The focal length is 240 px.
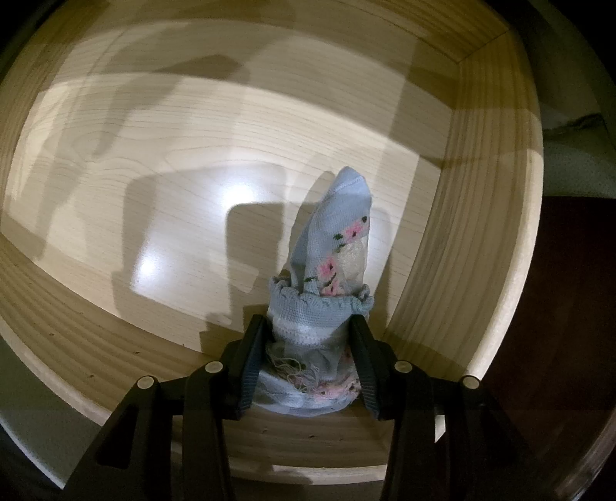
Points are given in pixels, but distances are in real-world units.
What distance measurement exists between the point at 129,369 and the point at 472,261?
0.19 m

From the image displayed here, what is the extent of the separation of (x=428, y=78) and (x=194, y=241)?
0.19m

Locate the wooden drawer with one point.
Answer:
(497,231)

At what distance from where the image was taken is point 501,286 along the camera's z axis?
0.239ft

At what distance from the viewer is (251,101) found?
10.6 centimetres

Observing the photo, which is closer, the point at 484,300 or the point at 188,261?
the point at 484,300

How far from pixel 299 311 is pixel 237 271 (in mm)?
42

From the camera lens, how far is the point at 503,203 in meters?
0.08

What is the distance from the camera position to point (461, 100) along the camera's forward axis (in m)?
0.11

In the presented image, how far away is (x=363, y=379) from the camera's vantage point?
8.4 centimetres

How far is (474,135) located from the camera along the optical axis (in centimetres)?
10.2

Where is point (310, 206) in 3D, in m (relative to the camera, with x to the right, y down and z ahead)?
(0.001, -0.028, 0.120)

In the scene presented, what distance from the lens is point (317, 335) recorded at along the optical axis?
0.10m

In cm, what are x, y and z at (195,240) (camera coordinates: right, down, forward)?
(-5.9, -1.1, 11.5)

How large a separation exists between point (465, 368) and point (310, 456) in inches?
3.42

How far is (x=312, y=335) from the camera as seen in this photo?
0.10 m
